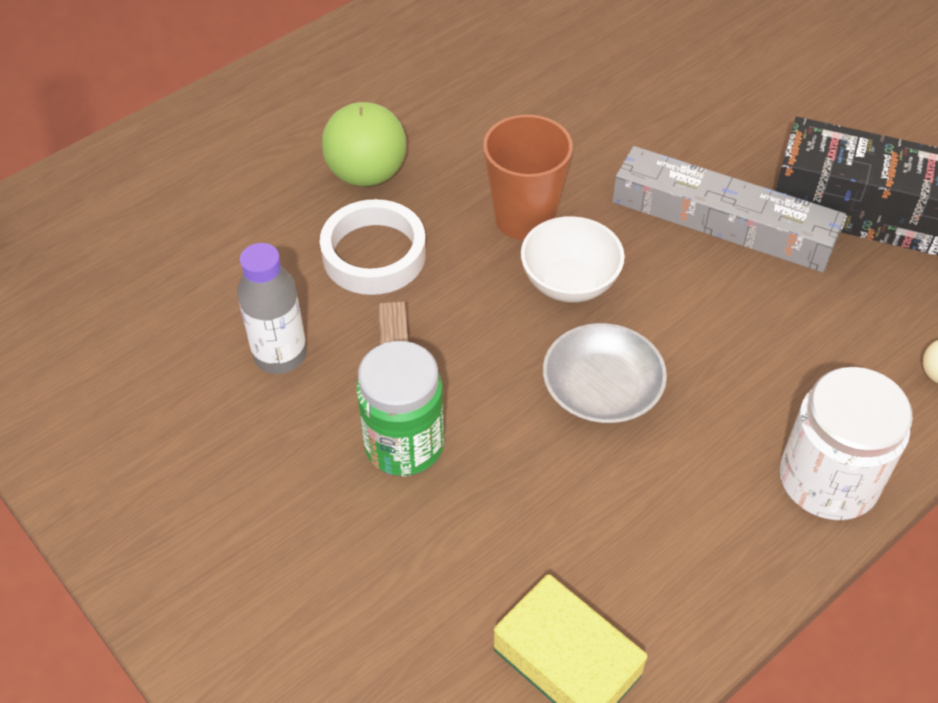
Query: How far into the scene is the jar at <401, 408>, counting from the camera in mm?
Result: The jar at <401, 408> sits about 893 millimetres away.
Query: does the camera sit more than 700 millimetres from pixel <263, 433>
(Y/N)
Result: Y
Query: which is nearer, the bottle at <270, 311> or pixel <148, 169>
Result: Closer: the bottle at <270, 311>
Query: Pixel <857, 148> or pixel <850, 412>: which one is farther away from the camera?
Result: That would be pixel <857, 148>.
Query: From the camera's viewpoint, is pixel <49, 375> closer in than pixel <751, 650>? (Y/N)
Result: N
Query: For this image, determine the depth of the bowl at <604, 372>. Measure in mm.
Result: Looks like 1028 millimetres.
